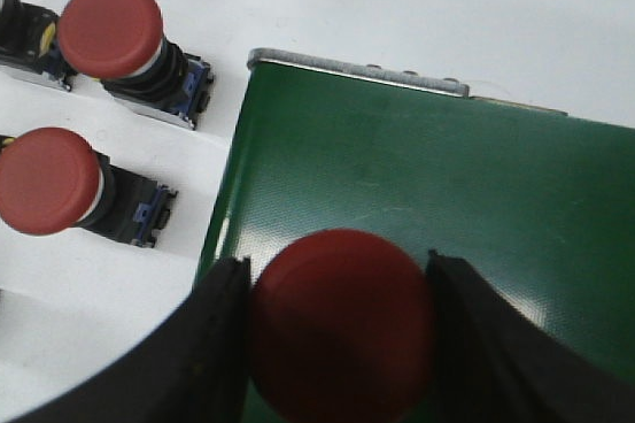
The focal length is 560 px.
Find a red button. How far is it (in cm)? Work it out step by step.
Location: (45, 177)
Edge pixels: (45, 128), (45, 233)
Apparent span = 233 - 128 = 105 px
Actual span ≈ 3.6 cm
Depth = focal length · actual span / apparent span = 560 · 3.6 / 105 = 19.2 cm
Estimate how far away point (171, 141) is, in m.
0.271
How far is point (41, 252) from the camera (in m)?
0.265
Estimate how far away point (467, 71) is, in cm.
26.7
